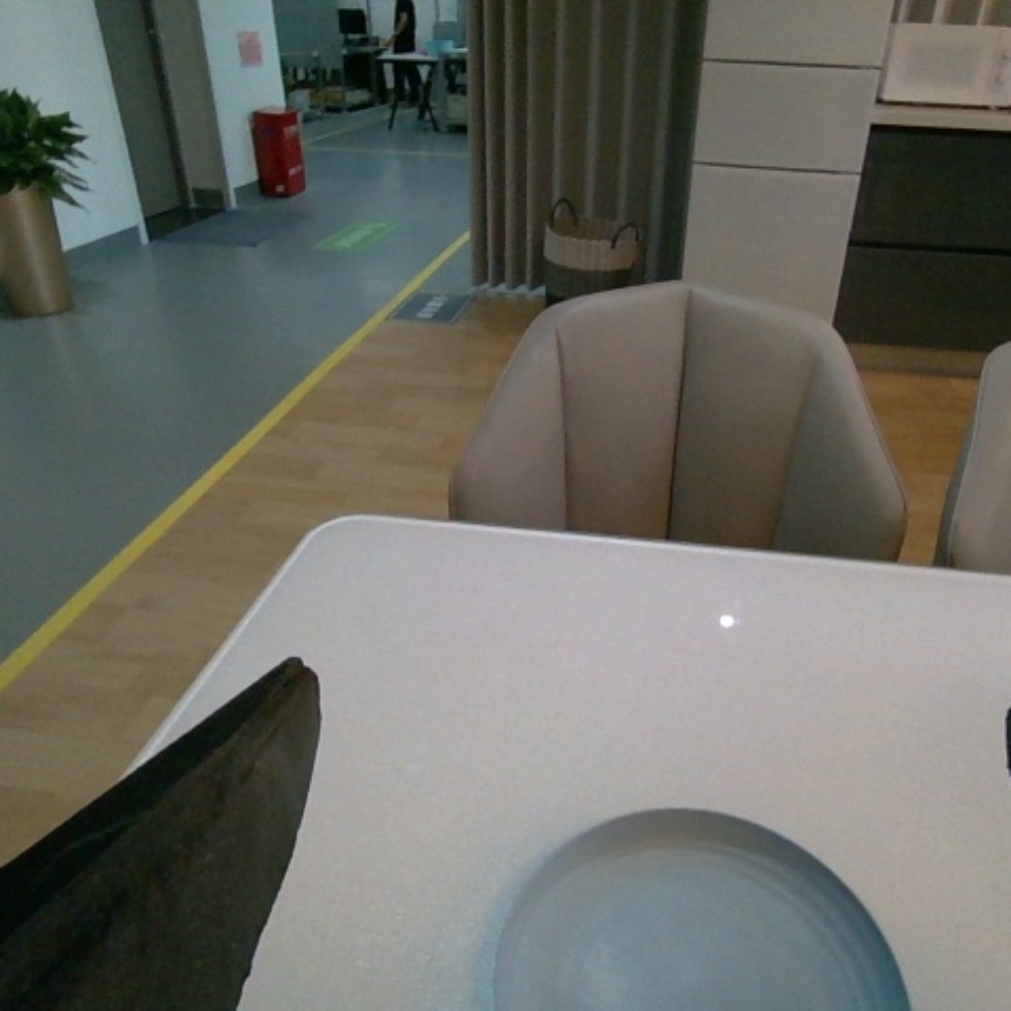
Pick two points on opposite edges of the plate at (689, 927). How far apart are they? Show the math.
True size ≈ 19.0 cm
Edge pixels: (510, 909), (866, 909)
Size in the image = 866 - 510 = 356 px
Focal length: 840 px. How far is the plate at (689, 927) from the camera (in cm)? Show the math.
Depth = focal length × true size / size in the image = 840 × 19.0 / 356 = 44.8 cm
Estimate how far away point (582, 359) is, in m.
0.897
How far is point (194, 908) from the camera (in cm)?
7.4
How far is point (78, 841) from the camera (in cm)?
6.8
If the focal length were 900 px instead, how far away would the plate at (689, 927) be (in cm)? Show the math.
Depth = focal length × true size / size in the image = 900 × 19.0 / 356 = 48.0 cm
